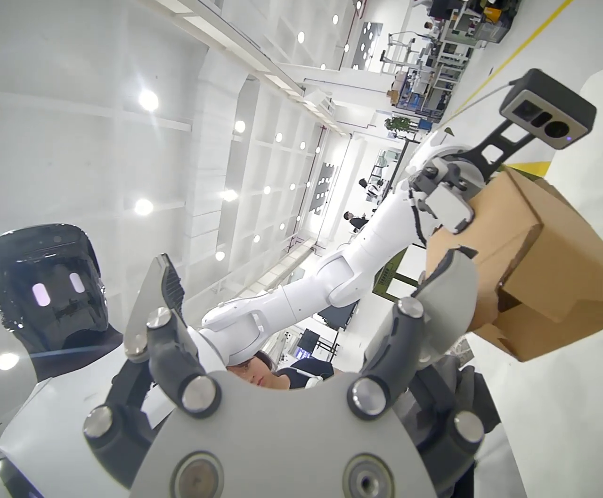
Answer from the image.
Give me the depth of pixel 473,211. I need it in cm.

15.4

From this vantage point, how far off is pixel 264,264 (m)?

6.133

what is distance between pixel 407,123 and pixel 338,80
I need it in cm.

152.0

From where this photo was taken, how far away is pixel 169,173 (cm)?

366.7

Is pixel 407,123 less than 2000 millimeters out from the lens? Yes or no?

No

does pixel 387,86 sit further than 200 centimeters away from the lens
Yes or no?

Yes

